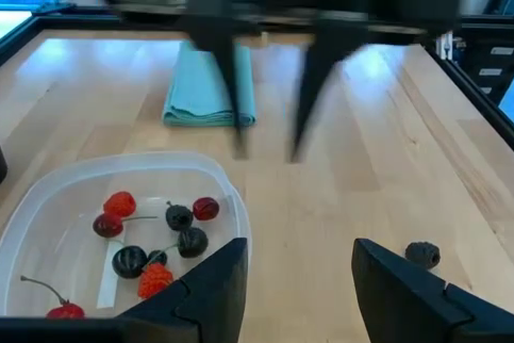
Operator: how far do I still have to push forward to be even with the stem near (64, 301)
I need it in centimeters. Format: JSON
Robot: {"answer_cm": 11.1}
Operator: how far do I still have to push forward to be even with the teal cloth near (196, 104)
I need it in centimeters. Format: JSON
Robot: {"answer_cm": 34.6}
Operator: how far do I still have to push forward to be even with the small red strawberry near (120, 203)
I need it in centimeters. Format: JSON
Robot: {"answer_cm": 18.7}
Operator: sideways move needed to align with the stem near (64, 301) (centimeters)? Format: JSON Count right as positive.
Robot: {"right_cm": -16.0}
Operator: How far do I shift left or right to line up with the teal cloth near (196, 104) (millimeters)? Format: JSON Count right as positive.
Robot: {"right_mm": -102}
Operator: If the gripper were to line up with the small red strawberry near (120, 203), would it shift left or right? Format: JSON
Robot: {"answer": "left"}
